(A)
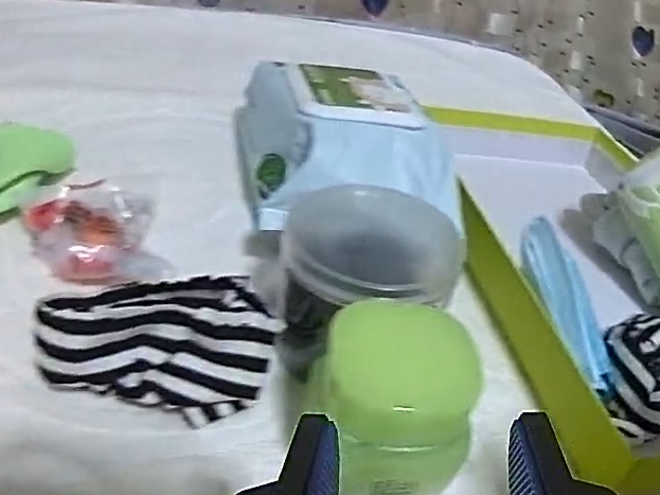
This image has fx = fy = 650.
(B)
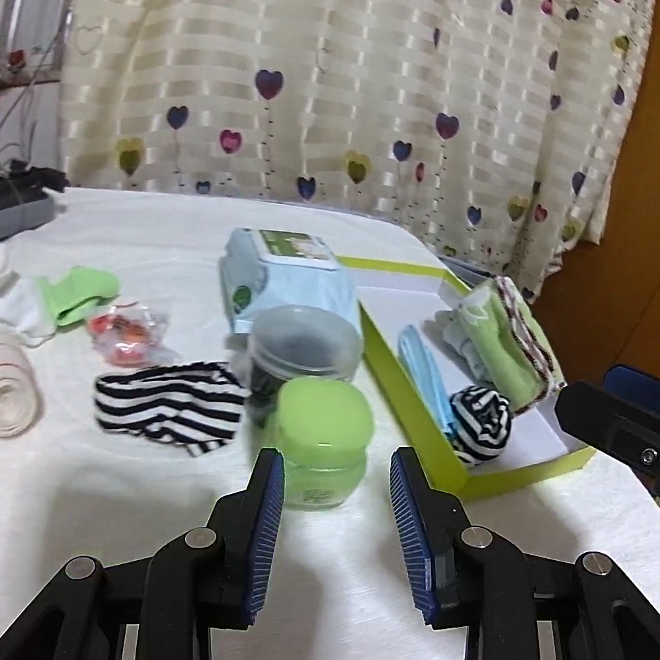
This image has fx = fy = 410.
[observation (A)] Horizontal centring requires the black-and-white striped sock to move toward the right.
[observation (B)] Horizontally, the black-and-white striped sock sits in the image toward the left.
